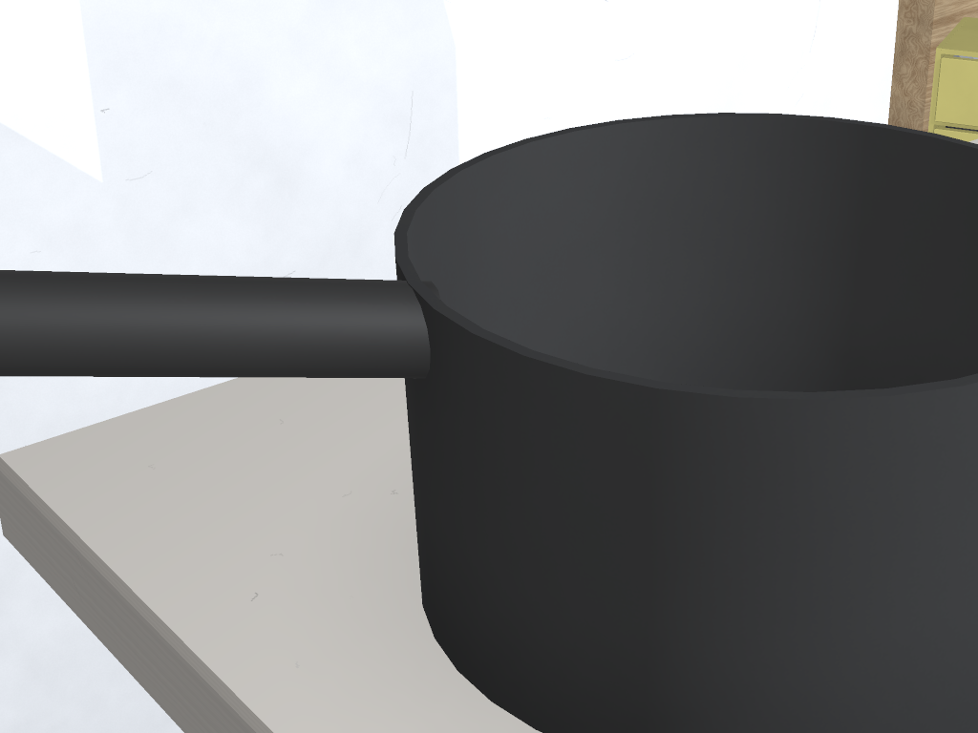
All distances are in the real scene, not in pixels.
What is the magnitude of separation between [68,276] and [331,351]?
0.06m

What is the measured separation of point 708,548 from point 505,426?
1.91 inches

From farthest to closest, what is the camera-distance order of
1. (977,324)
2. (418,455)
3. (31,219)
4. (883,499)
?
(31,219) → (977,324) → (418,455) → (883,499)

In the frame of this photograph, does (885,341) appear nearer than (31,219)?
Yes

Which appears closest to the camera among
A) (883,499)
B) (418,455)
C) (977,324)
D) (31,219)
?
(883,499)

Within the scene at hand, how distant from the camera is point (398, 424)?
1.690 ft

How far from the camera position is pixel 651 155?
0.47m

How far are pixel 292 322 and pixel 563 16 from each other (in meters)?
0.66

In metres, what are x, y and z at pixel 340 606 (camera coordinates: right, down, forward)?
(-0.037, 0.060, 0.430)

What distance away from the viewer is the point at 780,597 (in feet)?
1.13

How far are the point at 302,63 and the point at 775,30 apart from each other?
13.78 inches

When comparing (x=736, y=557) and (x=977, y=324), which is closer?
(x=736, y=557)

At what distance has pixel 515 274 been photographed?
0.47 m

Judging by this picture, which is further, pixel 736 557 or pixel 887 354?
pixel 887 354

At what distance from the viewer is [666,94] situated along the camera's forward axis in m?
1.06

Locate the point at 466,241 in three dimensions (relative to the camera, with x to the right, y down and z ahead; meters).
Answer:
(-0.006, -0.032, 0.445)

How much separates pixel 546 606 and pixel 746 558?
0.160 ft

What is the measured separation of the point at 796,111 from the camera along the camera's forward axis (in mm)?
1134

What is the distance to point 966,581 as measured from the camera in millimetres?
350

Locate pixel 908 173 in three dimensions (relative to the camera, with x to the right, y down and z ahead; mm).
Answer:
(113, -52, 460)

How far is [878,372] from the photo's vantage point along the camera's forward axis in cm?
48.7

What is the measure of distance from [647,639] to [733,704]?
23 mm

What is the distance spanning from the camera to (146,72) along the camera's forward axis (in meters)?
0.84
